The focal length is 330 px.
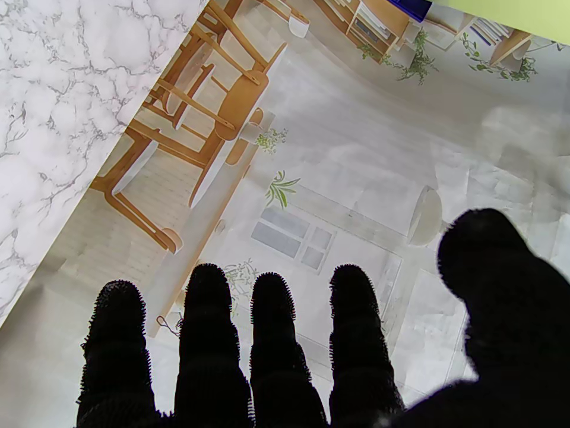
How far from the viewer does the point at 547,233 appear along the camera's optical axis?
2.491 feet

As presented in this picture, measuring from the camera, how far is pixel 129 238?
556mm

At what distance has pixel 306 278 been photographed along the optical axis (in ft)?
2.026

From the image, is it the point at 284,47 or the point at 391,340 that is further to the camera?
the point at 284,47

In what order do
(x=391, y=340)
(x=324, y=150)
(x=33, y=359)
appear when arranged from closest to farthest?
(x=33, y=359), (x=391, y=340), (x=324, y=150)

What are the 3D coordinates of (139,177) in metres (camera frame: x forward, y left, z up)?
(0.589, 0.264, 0.066)

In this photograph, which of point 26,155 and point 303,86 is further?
point 303,86

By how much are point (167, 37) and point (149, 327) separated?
442 mm

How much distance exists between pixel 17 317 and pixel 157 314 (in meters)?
0.188

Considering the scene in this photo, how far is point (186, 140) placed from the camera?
0.630 m

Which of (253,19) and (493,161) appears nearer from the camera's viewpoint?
(253,19)

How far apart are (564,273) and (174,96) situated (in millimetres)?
952

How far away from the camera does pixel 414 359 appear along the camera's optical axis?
610 mm

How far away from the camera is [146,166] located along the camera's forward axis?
1.957 ft

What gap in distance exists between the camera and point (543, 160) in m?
0.828

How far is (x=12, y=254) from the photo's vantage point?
0.362 meters

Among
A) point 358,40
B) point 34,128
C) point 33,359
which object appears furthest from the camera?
point 358,40

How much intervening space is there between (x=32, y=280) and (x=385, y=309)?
585 mm

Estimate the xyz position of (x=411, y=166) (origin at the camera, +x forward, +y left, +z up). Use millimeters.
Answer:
(731, -285, 106)

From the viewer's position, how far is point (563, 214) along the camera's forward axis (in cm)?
79.0

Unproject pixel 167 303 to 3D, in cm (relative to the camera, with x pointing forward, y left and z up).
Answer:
(55.0, 20.1, -15.2)

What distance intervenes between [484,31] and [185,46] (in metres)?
0.832

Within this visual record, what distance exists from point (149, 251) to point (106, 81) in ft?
0.961
